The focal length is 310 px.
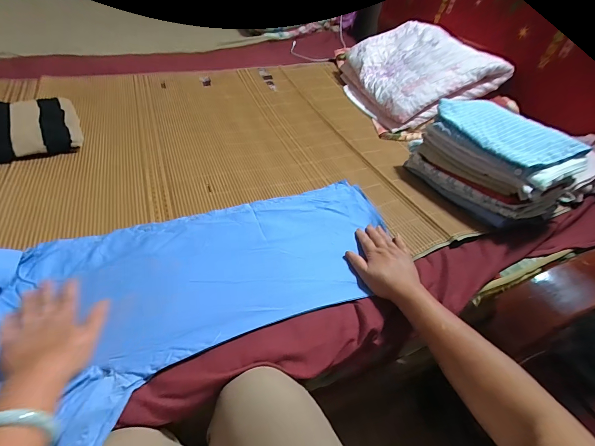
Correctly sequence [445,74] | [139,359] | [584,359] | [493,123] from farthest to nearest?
1. [445,74]
2. [493,123]
3. [584,359]
4. [139,359]

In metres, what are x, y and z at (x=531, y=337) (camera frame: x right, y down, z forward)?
(0.350, 0.172, 0.464)

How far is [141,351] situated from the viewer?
0.414 meters

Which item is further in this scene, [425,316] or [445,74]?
[445,74]

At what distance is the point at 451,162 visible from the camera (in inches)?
27.64

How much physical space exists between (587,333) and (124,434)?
0.735 meters

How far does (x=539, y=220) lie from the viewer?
64.0 cm

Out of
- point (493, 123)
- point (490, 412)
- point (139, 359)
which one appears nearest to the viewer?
point (490, 412)

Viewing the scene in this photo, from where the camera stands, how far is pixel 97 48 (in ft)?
4.516

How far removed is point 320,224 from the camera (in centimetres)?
63.7

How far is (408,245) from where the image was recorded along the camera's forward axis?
59.6cm

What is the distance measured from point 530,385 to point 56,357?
544 millimetres

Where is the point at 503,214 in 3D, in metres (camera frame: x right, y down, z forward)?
(0.419, -0.017, 0.632)

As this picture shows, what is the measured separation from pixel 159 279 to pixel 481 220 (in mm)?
630

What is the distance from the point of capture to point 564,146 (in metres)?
0.620

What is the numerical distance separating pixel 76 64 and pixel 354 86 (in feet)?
3.102

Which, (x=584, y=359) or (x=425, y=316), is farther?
(x=584, y=359)

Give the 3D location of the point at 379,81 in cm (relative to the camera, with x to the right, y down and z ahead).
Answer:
(27.6, -47.7, 104.7)

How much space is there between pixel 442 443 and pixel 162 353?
2.419 feet

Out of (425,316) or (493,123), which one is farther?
(493,123)

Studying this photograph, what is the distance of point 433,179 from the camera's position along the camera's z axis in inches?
29.31

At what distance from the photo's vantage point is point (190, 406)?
38.6cm

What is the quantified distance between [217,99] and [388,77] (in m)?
0.576
